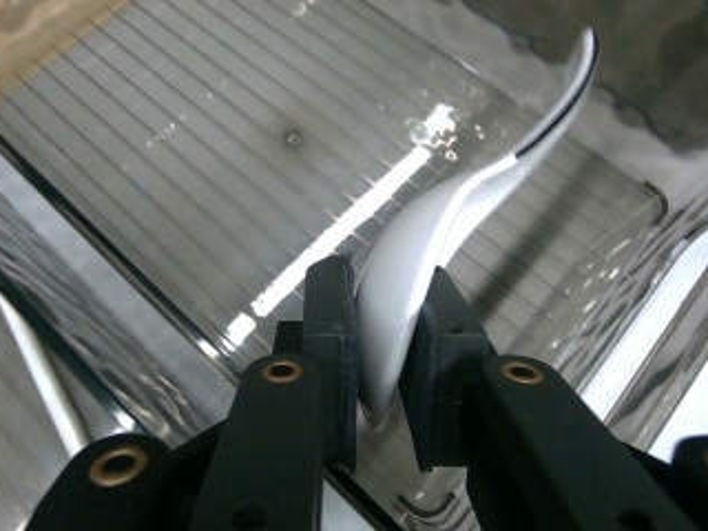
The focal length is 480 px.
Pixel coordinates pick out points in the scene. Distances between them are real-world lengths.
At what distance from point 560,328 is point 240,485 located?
14.9cm

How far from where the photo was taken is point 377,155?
193 millimetres

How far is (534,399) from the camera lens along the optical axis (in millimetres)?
67

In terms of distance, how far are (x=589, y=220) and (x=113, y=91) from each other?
0.662 ft

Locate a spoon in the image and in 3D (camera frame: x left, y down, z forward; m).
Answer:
(436, 233), at (-0.016, -0.006, 0.096)

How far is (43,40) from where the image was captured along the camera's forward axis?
205 mm

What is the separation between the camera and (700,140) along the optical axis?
0.19 m

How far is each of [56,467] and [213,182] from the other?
0.11 meters

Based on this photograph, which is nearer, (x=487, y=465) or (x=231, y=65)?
(x=487, y=465)

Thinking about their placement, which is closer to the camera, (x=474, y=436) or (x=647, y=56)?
(x=474, y=436)

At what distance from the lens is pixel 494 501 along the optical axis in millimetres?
67

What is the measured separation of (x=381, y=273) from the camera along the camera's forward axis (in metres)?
0.10

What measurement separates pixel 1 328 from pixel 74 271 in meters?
0.03

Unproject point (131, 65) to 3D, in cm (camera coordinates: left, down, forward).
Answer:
(9.8, -8.8, 20.6)

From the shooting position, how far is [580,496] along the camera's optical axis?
0.05m

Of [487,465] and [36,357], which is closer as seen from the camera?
[487,465]

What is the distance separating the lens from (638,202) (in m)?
0.19

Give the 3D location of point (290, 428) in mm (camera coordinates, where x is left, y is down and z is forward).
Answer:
(8, 20, 60)
